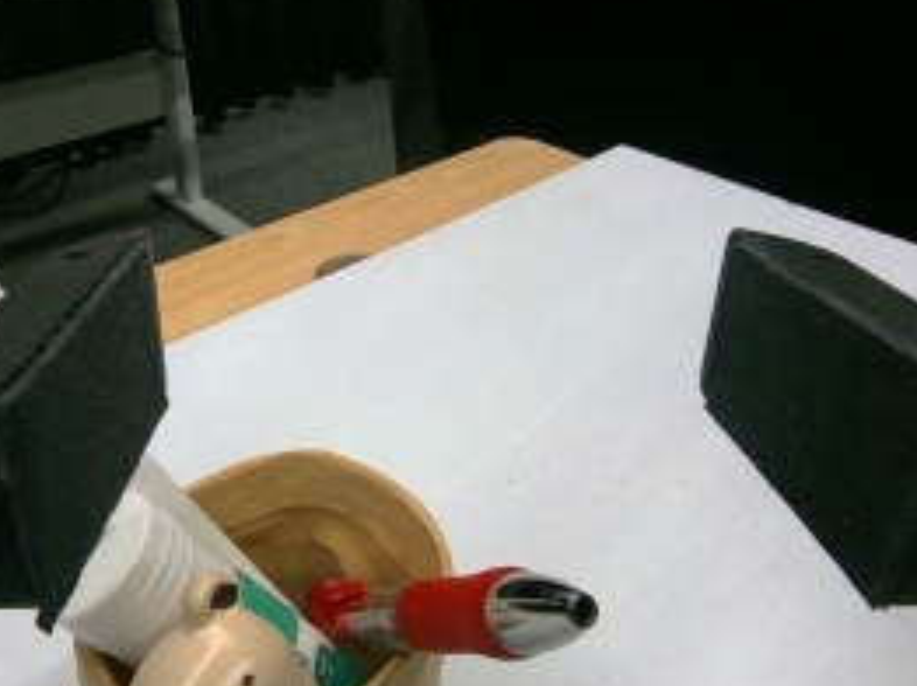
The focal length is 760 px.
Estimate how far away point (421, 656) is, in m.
0.145
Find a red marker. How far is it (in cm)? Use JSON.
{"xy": [502, 614], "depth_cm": 9.3}
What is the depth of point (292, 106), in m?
2.599
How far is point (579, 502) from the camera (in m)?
0.276
